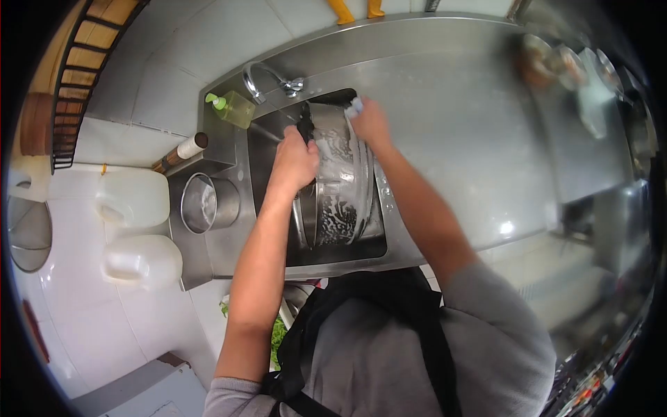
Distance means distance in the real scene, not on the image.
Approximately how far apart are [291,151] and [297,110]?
1.183 ft

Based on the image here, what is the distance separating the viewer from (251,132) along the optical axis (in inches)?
24.12

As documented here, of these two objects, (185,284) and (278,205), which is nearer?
(278,205)

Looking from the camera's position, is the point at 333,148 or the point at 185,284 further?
the point at 185,284

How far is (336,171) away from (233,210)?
0.367m

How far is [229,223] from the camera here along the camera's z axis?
587 millimetres

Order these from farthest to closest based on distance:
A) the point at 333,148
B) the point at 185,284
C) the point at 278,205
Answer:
the point at 185,284, the point at 333,148, the point at 278,205

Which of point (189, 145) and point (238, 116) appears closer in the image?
point (189, 145)

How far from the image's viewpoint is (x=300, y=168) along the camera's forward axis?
0.972ft

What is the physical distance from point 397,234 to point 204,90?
2.214 feet

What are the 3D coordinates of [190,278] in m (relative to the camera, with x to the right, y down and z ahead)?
(-0.495, 0.242, 0.564)

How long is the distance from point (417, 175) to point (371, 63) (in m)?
0.405

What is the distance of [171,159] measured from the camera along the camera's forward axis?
1.506 feet

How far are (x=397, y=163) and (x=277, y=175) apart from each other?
0.191 metres

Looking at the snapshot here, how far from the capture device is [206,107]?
48.9 cm

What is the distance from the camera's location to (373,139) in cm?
36.7

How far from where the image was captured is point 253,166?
0.613 meters

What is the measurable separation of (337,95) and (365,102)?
0.193m

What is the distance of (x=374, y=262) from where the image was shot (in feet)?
1.691

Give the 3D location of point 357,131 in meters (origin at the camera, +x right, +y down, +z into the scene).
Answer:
(0.038, -0.145, 0.400)

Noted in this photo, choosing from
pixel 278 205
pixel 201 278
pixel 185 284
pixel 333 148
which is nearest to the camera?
pixel 278 205

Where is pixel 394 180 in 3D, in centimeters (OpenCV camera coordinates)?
(9.6, -4.3, 35.5)

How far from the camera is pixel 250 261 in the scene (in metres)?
0.278
